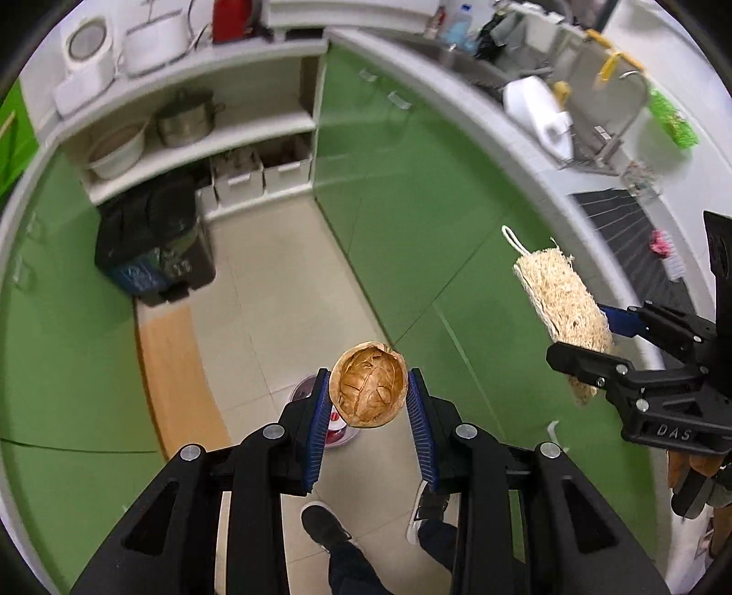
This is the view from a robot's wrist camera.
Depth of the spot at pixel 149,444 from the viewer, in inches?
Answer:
24.8 inches
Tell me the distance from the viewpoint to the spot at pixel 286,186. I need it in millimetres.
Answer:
1127 millimetres
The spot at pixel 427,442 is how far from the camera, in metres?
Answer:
0.078 metres
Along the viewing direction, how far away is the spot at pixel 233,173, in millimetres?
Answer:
968 millimetres
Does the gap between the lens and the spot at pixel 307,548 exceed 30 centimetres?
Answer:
yes
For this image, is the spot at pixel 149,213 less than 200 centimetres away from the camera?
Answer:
yes
